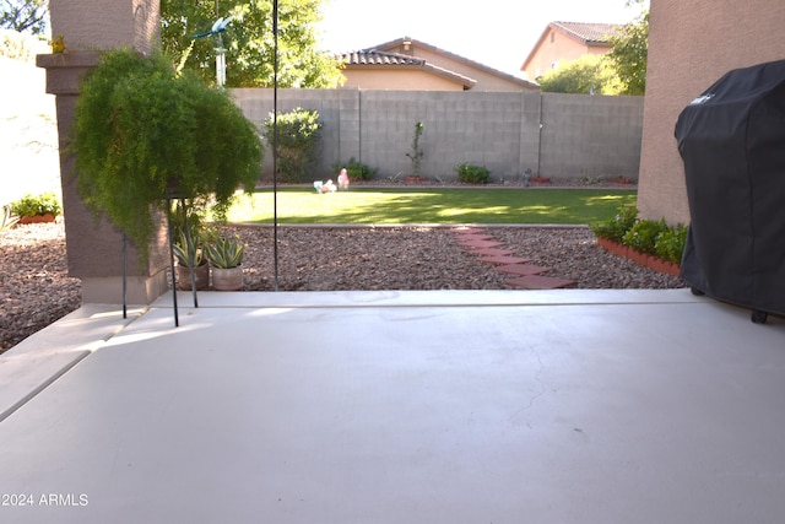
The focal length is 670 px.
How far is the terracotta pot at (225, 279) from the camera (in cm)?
569.1
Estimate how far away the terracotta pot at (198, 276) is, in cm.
563.7
